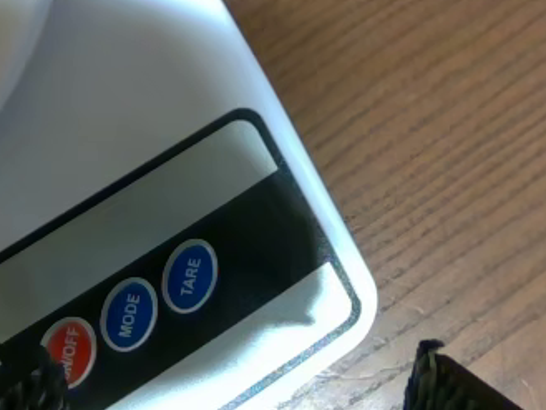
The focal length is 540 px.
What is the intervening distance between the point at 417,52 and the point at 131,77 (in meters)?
0.076

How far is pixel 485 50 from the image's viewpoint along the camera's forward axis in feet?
0.475

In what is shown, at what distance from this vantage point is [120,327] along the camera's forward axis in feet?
0.350

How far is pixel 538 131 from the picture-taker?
0.495 ft

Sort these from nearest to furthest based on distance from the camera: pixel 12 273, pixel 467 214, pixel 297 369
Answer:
1. pixel 12 273
2. pixel 297 369
3. pixel 467 214

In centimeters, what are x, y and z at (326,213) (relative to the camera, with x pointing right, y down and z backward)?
(1.1, 0.2, -11.7)

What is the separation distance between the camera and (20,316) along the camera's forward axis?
100mm

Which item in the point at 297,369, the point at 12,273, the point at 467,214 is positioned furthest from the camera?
the point at 467,214

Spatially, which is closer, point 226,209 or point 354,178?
point 226,209

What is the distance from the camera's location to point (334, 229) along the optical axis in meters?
0.118

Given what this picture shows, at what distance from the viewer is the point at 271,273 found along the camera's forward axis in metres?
0.115

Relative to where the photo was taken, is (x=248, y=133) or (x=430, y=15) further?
(x=430, y=15)

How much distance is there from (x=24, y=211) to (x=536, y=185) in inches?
5.15

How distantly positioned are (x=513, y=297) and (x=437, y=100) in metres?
0.059

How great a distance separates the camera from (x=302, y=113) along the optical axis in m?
0.133

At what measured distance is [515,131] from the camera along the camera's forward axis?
14.9cm

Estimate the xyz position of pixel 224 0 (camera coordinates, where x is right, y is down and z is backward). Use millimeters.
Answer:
(-12, -48, -126)

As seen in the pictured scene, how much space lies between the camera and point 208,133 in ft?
0.347

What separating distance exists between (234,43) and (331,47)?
0.119 feet

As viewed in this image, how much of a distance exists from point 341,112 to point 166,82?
0.164 ft

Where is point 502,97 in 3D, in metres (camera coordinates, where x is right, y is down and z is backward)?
(0.061, -0.029, -0.147)

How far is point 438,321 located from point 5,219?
4.32 inches
